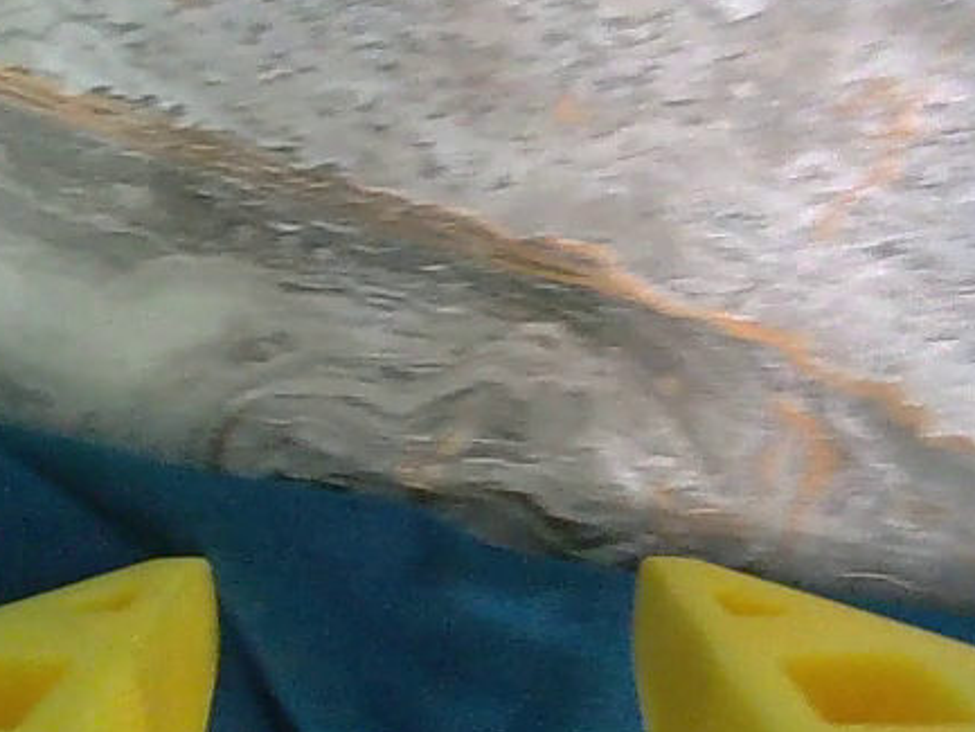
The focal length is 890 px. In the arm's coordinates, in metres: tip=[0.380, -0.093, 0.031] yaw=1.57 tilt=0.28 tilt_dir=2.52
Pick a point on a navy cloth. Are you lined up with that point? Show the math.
Navy cloth: pixel (413, 667)
Spot straight below the gripper: (421, 599)
Error right in the picture ~ -0.001 m
Error up in the picture ~ -0.007 m
Picture right, in the arm's axes = (cos(yaw), sin(yaw)) = (cos(1.57), sin(1.57)) = (0.001, 1.000)
Picture up, in the arm's axes = (-sin(yaw), cos(yaw)) = (-1.000, 0.001)
Move = error right * picture right + error up * picture up = -0.001 * (0.001, 1.000) + (-0.007) * (-1.000, 0.001) = (0.007, -0.001) m
New position = tip + move = (0.380, -0.093) + (0.007, -0.001) = (0.387, -0.094) m
Length of the move = sqrt(0.007**2 + (-0.001)**2) = 0.007 m
Lined up (within 0.02 m)? 0.007 < 0.02, so yes
